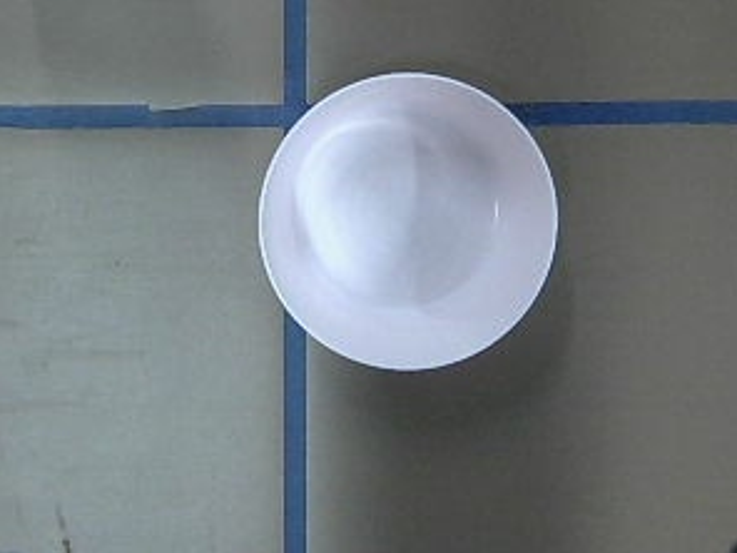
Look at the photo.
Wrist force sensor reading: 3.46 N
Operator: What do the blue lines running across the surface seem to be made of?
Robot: They seem to be made of strips of adhesive tape.
Operator: How far away from the viewer does the pale pink round bowl seen at 407,217 sit? Use a full sentence.
Robot: The pale pink round bowl seen at 407,217 has a depth from the camera of 506 mm.
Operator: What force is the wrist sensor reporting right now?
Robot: The wrist force sensor is reporting 3.46 N.
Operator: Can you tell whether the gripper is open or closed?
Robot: No, the gripper isn't clearly visible.
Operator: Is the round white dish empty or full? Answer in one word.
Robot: Empty
